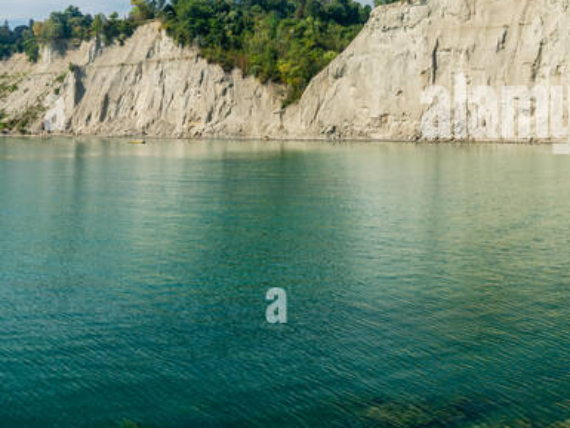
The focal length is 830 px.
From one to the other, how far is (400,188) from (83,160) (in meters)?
41.8

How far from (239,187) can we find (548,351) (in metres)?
36.4

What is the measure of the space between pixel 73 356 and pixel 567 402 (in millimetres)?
9930

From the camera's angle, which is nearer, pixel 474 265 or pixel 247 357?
pixel 247 357

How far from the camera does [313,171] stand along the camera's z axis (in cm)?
6416

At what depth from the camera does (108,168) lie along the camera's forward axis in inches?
2797

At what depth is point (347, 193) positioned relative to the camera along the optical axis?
4729 centimetres

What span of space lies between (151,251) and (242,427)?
16.2 meters

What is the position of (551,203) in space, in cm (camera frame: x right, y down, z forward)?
(1292, -47, 3897)

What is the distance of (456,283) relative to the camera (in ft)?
74.8

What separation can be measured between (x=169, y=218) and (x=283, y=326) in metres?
19.3

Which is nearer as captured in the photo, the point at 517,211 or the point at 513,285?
the point at 513,285

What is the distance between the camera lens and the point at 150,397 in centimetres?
1583

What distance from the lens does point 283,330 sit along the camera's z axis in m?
19.2

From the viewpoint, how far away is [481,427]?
13267 millimetres

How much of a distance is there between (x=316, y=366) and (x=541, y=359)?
443 centimetres

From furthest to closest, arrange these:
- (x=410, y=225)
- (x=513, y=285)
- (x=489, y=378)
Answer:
(x=410, y=225)
(x=513, y=285)
(x=489, y=378)

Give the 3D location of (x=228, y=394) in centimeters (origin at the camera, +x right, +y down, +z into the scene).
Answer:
(-86, 320, 1570)

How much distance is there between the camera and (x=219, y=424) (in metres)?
14.5

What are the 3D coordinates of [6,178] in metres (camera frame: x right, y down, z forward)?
(-17.74, -2.50, 62.54)

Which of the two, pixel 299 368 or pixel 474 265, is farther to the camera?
pixel 474 265

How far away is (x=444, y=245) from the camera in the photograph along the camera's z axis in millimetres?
28863

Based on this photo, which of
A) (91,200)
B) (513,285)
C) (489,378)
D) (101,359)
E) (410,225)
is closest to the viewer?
(489,378)
